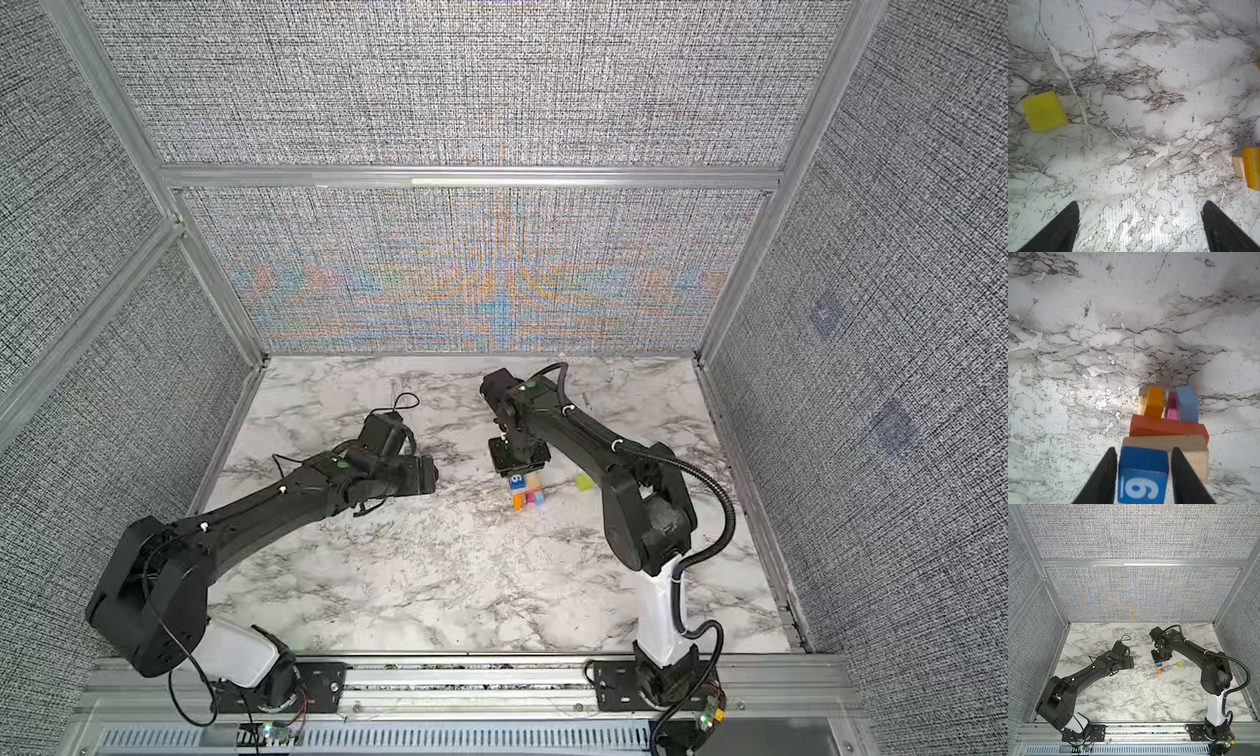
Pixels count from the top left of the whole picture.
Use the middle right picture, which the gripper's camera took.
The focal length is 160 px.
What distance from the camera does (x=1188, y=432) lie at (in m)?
0.12

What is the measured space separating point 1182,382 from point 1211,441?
0.09 meters

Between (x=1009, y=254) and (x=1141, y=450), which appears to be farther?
(x=1009, y=254)

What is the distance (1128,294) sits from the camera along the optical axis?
0.14 meters

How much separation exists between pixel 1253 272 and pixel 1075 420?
9.00 inches

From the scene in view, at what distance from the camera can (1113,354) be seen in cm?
16.1

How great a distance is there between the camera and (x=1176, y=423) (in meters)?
0.12

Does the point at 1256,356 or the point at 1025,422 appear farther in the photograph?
the point at 1025,422

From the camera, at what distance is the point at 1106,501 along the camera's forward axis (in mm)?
80

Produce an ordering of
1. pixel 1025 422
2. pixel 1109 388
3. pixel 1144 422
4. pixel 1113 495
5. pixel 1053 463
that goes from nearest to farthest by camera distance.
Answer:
pixel 1113 495
pixel 1144 422
pixel 1109 388
pixel 1025 422
pixel 1053 463

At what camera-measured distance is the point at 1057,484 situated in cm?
24.2

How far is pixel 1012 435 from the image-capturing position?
0.22m

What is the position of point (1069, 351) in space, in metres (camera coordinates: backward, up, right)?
(-0.165, 0.026, -0.066)

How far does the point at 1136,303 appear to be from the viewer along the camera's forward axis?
140 mm

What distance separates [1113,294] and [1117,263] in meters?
0.02

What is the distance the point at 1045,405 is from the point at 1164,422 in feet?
0.48

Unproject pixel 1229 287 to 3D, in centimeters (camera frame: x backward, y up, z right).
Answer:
(-12.6, 7.4, 8.3)
